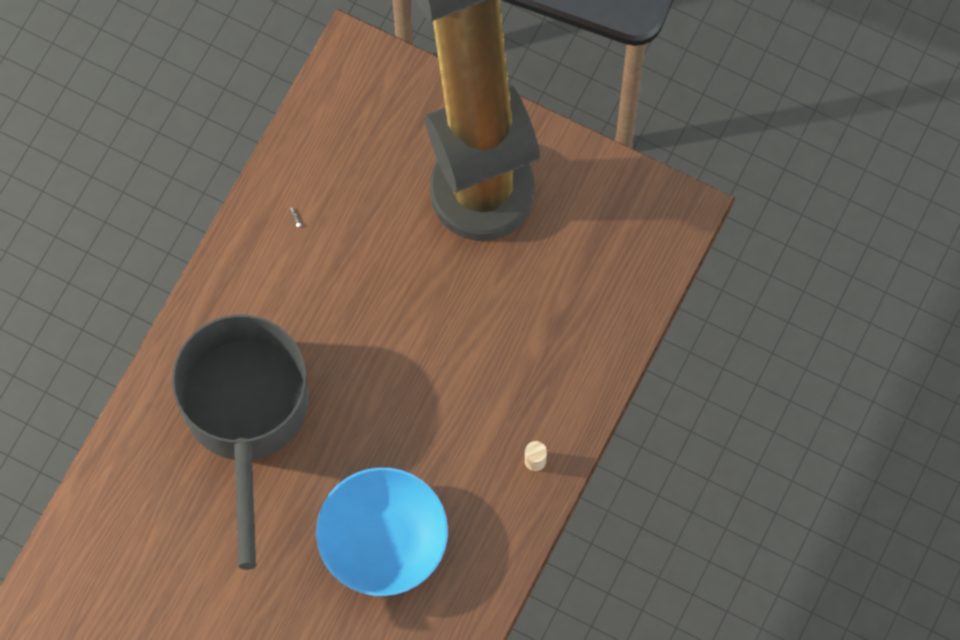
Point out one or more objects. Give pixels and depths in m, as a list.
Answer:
- pot (241,401): 3.578 m

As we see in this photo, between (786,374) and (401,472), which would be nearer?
(401,472)

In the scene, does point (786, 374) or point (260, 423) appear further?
point (786, 374)

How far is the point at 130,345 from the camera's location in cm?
437.3

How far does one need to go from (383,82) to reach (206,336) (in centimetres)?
44.5

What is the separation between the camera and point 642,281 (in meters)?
3.634

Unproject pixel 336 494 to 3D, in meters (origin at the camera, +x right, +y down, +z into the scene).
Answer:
(-0.183, 0.222, 3.507)

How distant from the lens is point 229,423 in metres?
3.569

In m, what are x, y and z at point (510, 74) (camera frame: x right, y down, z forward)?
(0.050, -0.403, 4.519)

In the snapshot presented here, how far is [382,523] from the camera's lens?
3527 mm

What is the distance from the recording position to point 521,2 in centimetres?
406.2

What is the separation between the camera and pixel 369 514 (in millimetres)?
3530

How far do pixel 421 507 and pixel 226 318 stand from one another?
1.139 feet

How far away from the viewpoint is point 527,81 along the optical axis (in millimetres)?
4515

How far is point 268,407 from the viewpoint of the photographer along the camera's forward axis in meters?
3.576

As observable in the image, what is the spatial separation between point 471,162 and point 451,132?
4.5 cm

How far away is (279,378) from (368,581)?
298mm

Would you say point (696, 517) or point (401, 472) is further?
point (696, 517)
